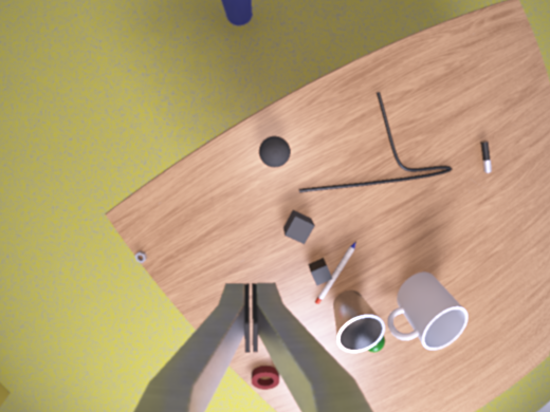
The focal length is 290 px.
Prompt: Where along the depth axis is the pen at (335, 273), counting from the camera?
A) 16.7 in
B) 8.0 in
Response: A)

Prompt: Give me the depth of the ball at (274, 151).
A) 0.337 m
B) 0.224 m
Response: A)

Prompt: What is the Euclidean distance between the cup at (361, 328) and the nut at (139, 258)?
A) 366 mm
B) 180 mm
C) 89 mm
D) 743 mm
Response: A)

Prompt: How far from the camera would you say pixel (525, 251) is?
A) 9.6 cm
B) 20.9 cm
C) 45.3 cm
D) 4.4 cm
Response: C)

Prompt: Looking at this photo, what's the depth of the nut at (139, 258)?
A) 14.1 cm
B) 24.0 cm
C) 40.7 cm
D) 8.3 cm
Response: C)

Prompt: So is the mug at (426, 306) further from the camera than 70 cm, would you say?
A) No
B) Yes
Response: A)

